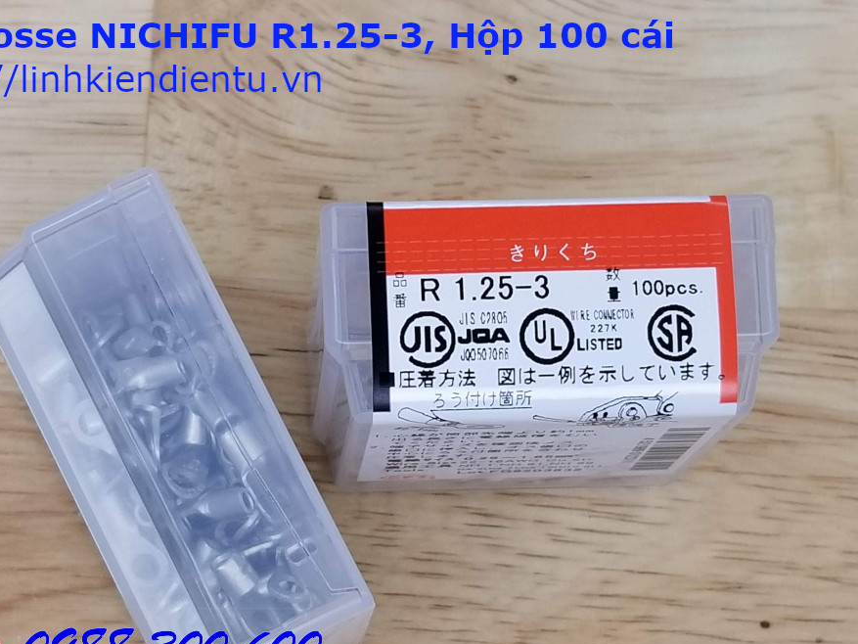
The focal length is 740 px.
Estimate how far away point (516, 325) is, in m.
0.09
